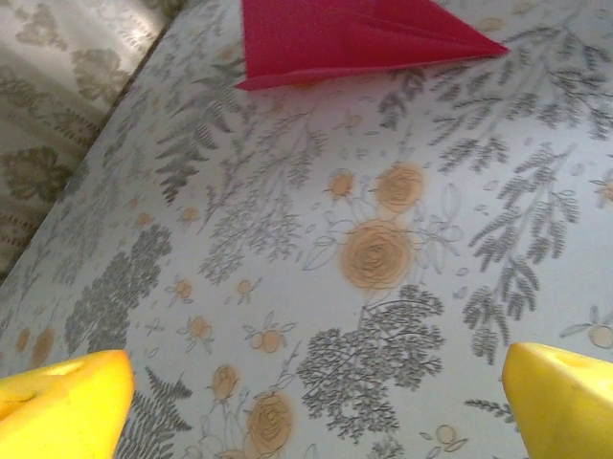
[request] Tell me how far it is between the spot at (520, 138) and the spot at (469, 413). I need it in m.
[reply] 0.137 metres
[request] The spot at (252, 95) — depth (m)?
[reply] 0.322 metres
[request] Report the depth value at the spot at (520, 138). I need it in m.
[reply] 0.191 metres
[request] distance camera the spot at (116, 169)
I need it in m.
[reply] 0.388 metres
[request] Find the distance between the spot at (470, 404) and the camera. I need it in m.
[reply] 0.157 metres
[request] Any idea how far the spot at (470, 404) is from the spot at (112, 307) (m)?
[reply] 0.270 metres
